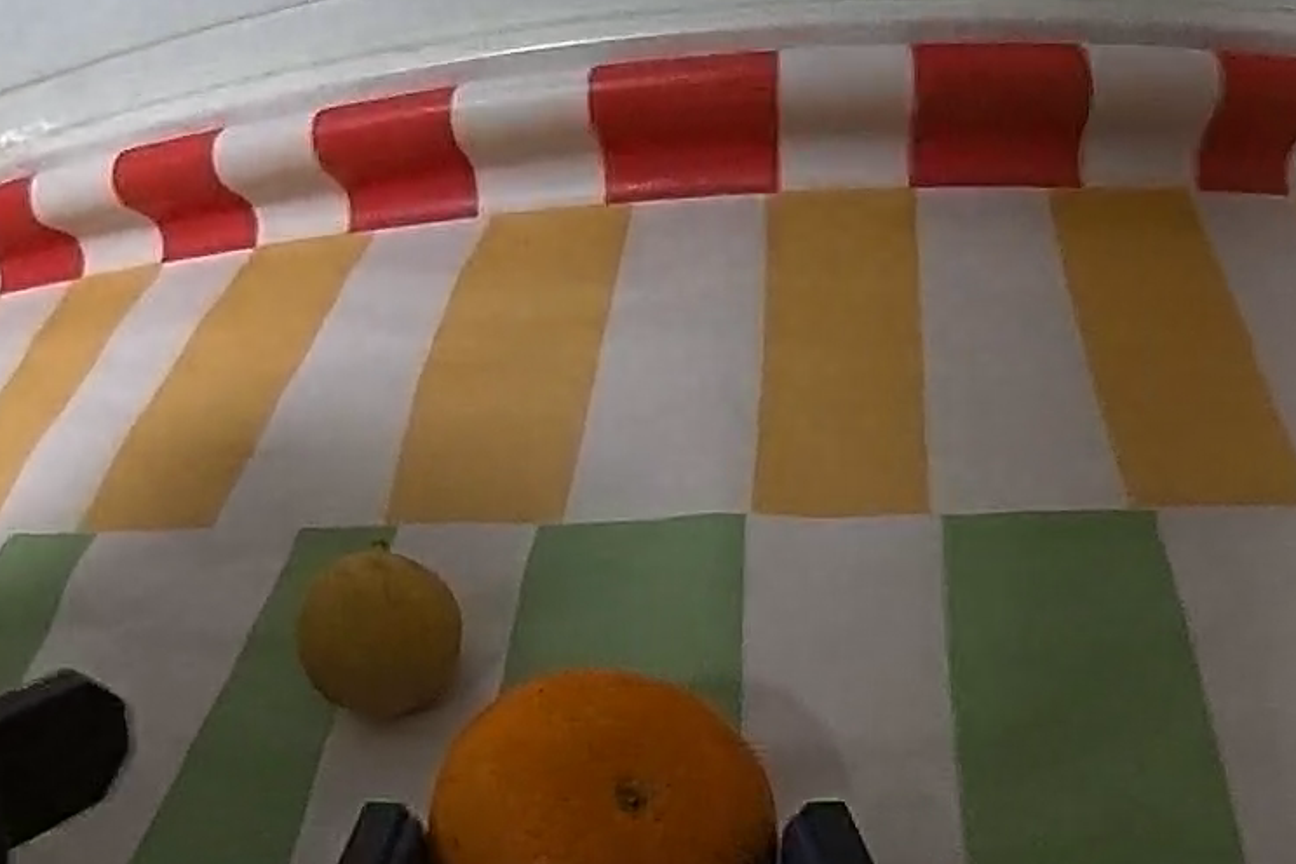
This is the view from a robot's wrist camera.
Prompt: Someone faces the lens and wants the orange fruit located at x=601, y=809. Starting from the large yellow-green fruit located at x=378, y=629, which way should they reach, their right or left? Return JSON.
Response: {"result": "left"}

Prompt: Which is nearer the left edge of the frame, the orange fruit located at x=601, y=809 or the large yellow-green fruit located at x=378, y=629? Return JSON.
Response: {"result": "the large yellow-green fruit"}

